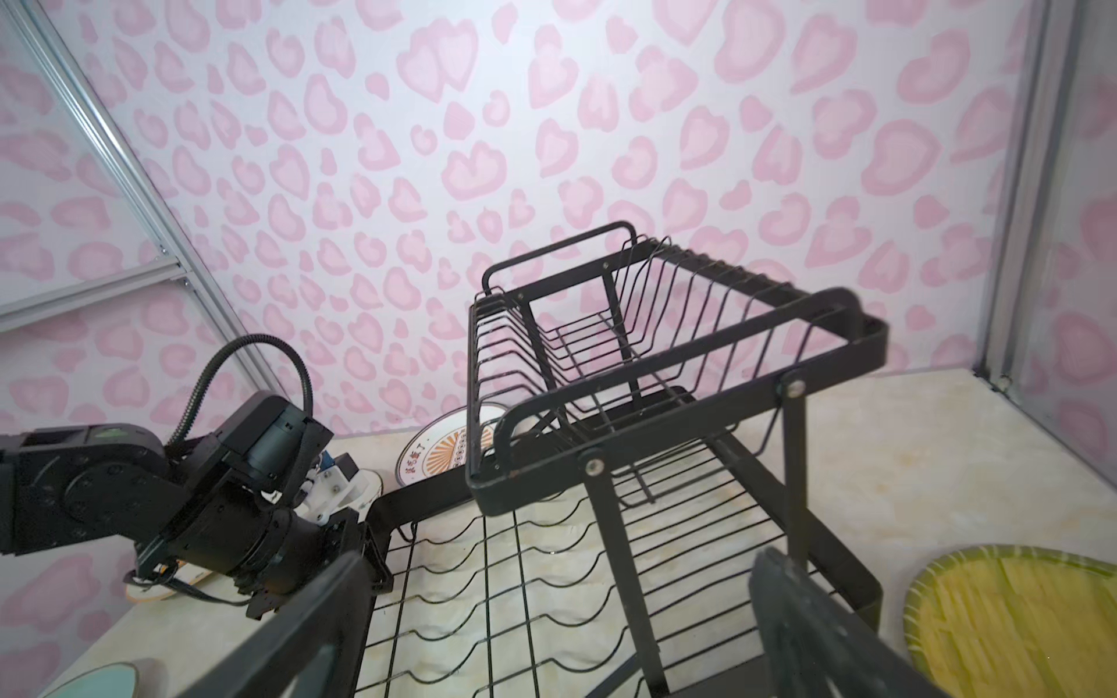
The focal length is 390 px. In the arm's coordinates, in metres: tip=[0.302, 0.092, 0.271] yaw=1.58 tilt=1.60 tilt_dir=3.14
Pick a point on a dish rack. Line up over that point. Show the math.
Dish rack: pixel (502, 573)
Where the gripper would land: below the picture
Gap right in the picture ≈ -0.130 m
Gap up in the picture ≈ 0.209 m
Picture right, in the arm's axes = (cos(yaw), sin(yaw)) = (cos(1.58), sin(1.58)) = (-0.009, 1.000)
Picture up, in the arm's axes = (-sin(yaw), cos(yaw)) = (-1.000, -0.009)
Move = gap right * picture right + gap up * picture up = -0.130 * (-0.009, 1.000) + 0.209 * (-1.000, -0.009) = (-0.208, -0.132) m
Goal = tip + move = (0.302, 0.092) + (-0.208, -0.132) = (0.094, -0.040) m
Distance to move = sqrt((-0.208)^2 + (-0.132)^2) = 0.246 m
Lined up to begin with (within 0.02 m)? 0.246 >= 0.02, so no
